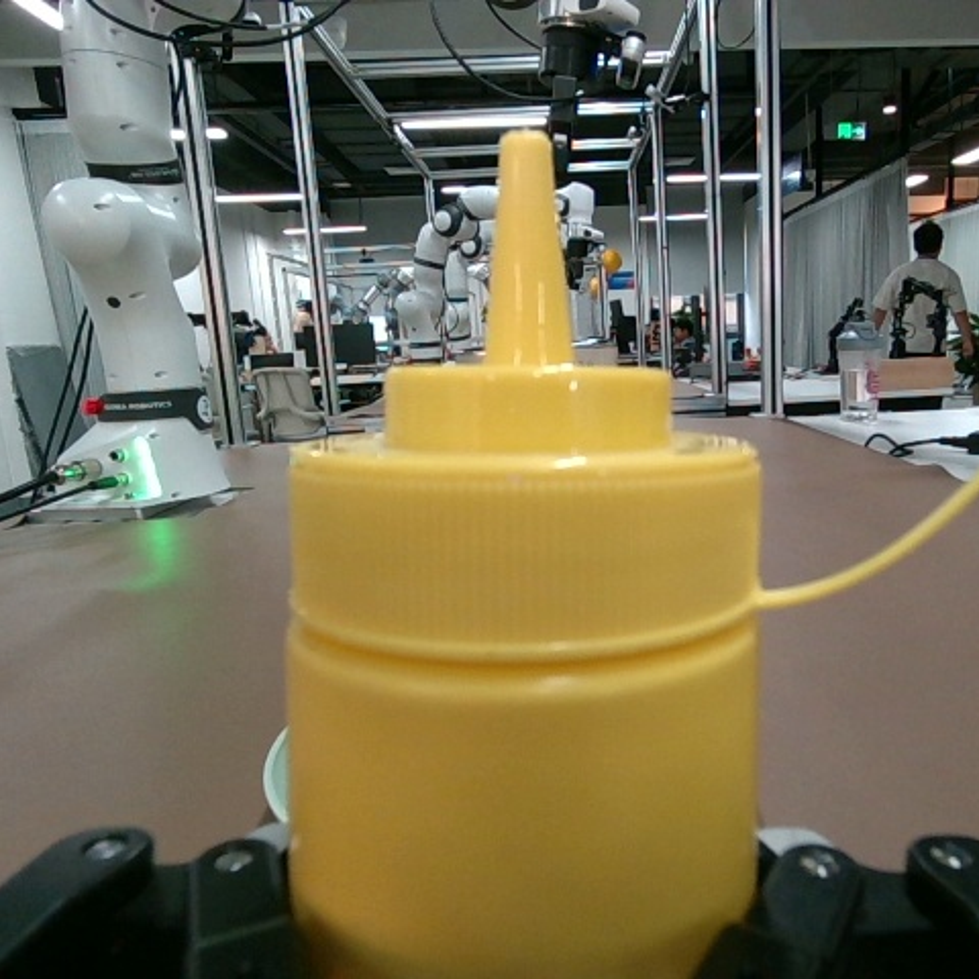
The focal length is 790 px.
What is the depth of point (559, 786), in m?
0.082
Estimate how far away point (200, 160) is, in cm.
155.6
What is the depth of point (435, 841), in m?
0.084
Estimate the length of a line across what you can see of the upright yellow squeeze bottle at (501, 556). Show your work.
True size ≈ 5.5 cm
Endpoints: (292, 556), (757, 556)
Apparent size = 757 − 292 = 465 px
